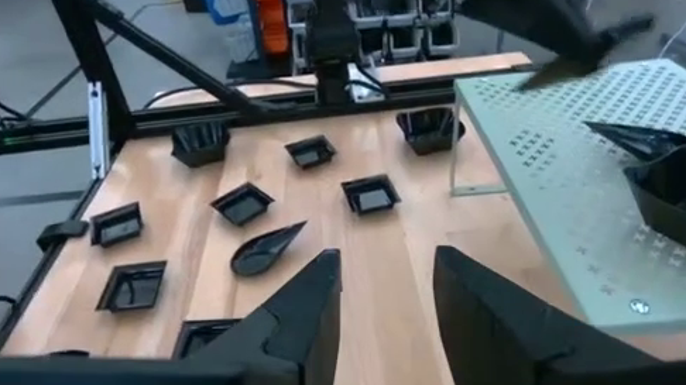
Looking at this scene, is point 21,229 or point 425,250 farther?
point 21,229

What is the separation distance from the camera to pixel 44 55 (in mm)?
3442

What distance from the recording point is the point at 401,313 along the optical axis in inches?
17.25

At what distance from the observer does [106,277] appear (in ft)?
1.667

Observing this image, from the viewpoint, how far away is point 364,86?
777 millimetres

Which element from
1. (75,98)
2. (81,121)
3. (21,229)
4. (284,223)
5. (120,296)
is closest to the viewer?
(120,296)

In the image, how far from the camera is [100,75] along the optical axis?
26.92 inches

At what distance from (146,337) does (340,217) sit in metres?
0.247

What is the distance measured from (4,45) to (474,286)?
4756 mm

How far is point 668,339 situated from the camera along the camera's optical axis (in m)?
0.394

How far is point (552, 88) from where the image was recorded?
0.456m

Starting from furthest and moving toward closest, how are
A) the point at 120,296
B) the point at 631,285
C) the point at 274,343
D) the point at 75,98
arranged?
the point at 75,98 > the point at 120,296 > the point at 631,285 > the point at 274,343

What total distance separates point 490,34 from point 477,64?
97.27 inches

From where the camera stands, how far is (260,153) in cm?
69.0

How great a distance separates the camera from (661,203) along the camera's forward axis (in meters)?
0.274

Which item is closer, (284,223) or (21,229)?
(284,223)

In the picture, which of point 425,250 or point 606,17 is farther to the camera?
point 606,17

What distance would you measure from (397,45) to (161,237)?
194.2 cm

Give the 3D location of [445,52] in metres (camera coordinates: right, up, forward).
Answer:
(0.513, 0.702, 2.279)

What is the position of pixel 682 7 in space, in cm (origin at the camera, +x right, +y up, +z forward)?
(234.8, 128.0, 312.4)

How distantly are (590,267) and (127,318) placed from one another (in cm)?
42.1

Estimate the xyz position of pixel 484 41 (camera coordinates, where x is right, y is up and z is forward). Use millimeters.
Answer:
(918, 979, 2938)

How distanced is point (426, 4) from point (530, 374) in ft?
7.565
